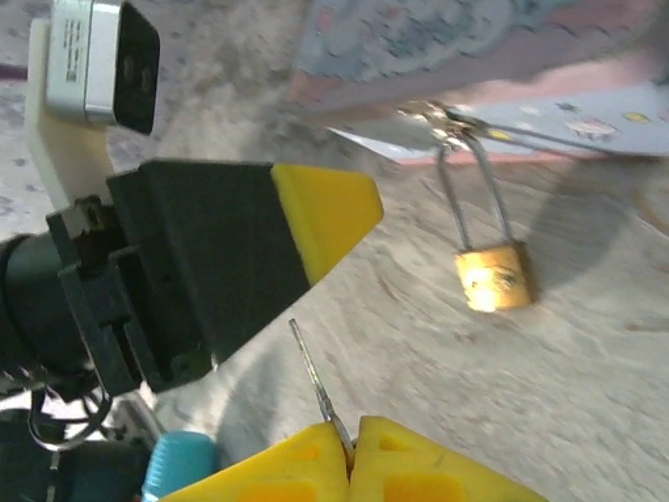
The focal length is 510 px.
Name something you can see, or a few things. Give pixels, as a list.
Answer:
- key (315, 376)

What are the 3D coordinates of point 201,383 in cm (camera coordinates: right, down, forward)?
(-11.0, 11.0, 42.4)

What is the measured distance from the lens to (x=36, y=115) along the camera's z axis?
0.158 meters

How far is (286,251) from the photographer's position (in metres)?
0.164

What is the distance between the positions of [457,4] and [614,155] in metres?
0.083

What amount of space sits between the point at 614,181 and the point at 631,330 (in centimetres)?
5.7

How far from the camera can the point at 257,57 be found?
0.494m

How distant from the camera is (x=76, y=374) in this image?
171 millimetres

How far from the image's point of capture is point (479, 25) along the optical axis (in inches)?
6.38

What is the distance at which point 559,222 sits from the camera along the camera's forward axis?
0.205 metres

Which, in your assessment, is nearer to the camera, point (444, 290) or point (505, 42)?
point (505, 42)

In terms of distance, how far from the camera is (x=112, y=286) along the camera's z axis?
14.6 centimetres

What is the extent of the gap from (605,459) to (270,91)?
1.250ft

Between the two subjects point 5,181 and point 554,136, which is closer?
point 554,136

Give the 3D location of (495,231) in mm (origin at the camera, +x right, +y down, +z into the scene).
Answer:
(72, -9, 229)

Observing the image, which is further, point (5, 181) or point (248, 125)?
point (5, 181)

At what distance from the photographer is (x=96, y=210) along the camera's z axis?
158 millimetres

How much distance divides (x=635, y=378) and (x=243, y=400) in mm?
266
